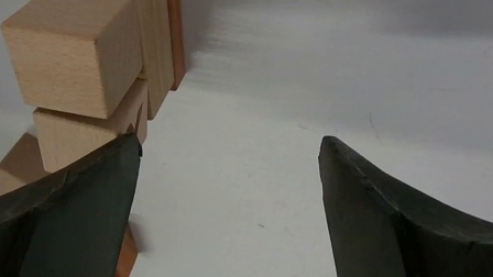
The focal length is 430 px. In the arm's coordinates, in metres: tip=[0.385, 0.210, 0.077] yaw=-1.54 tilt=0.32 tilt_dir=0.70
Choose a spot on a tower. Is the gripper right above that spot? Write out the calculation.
Tower: pixel (108, 12)
Where the gripper would land: (260, 53)
Gap right in the image ≈ -0.037 m
Gap up in the image ≈ 0.046 m
Image right, in the arm's axes = (cos(yaw), sin(yaw)) = (cos(-1.54), sin(-1.54)) = (0.031, -1.000)
Image up, in the arm's axes = (-sin(yaw), cos(yaw)) = (1.000, 0.031)
Move = gap right × image right + gap up × image up = -0.037 × (0.031, -1.000) + 0.046 × (1.000, 0.031) = (0.045, 0.038) m
Goal = tip + move = (0.385, 0.210) + (0.045, 0.038) = (0.430, 0.248) m
Length of the move = √(0.045² + 0.038²) = 0.059 m
Lined up (within 0.02 m)? 0.059 ≥ 0.02, so no
